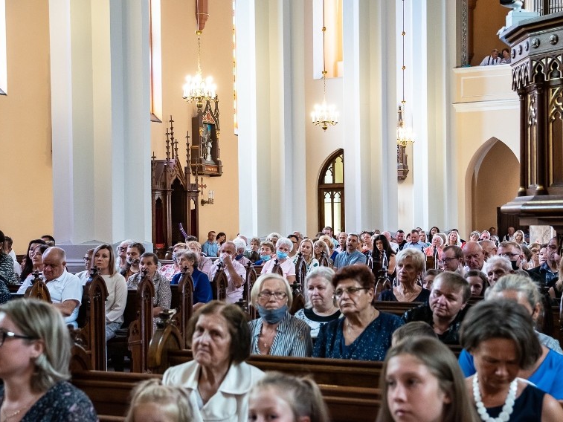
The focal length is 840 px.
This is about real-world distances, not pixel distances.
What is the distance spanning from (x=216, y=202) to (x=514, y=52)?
1391cm

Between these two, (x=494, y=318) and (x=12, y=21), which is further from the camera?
(x=12, y=21)

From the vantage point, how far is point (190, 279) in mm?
8112

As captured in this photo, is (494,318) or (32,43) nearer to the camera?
(494,318)

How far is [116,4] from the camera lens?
33.0 feet

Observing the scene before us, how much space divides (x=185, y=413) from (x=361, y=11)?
14.8 m

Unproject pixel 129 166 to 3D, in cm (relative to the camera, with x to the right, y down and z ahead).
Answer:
(-189, -55, 1040)

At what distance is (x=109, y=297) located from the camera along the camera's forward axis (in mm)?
7712

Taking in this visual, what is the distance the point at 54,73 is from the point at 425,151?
540 inches

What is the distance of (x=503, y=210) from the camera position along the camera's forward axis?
24.4 feet

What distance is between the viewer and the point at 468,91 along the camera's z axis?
74.9 ft

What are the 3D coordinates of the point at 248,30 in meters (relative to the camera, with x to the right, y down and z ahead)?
(-0.55, -2.97, 13.80)

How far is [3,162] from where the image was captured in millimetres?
14554

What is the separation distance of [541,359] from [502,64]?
20069 millimetres

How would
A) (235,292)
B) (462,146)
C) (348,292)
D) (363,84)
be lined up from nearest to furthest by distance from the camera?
(348,292)
(235,292)
(363,84)
(462,146)

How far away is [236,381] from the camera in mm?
3555

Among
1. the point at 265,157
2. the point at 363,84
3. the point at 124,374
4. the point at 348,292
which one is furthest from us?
the point at 363,84

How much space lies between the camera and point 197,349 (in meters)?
3.54

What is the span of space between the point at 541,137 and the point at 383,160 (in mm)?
9905

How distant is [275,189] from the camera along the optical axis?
14.1 meters

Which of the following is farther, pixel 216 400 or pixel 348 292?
pixel 348 292

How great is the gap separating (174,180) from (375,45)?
16.7 ft

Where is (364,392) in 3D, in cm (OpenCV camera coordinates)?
(37, 80, 369)
